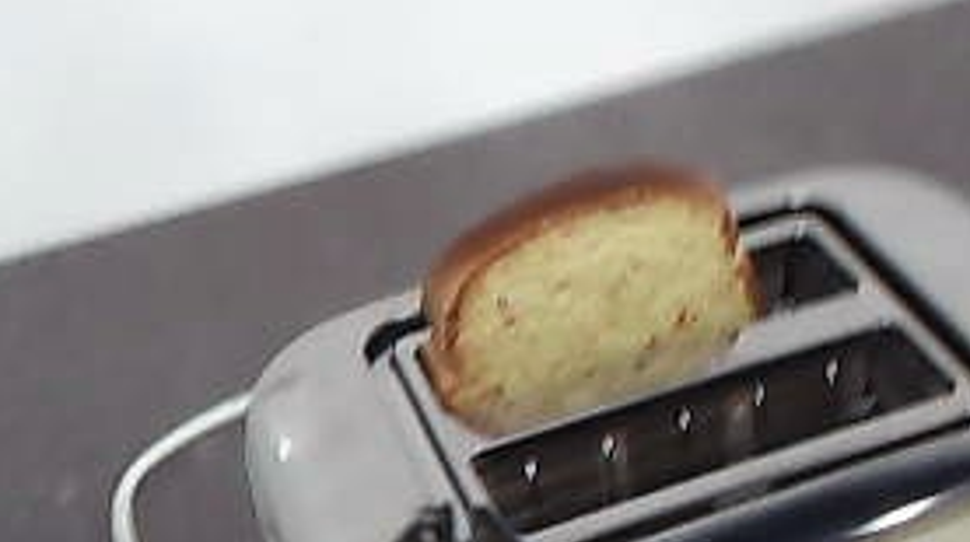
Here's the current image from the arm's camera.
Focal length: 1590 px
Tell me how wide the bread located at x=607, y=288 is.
~6.8 centimetres

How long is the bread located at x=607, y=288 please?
~10.2 centimetres

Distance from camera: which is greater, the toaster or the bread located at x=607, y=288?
the bread

